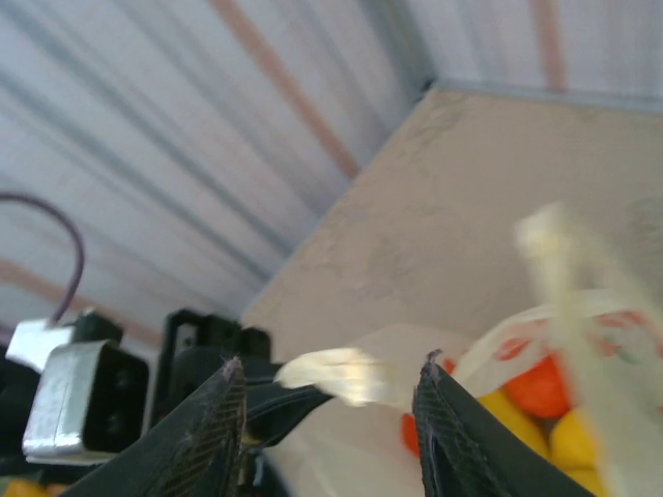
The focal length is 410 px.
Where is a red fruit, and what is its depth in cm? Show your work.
Location: (537, 390)
Edges: (520, 407), (562, 381)
Apparent span = √((562 − 520)² + (407 − 381)²) = 49 px
Real span ≈ 5.0 cm
Distance = focal length × real span ÷ apparent span = 410 × 5.0 ÷ 49 = 41.8 cm
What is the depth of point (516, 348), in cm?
33.7
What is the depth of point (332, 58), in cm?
77.6
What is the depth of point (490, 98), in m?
0.74
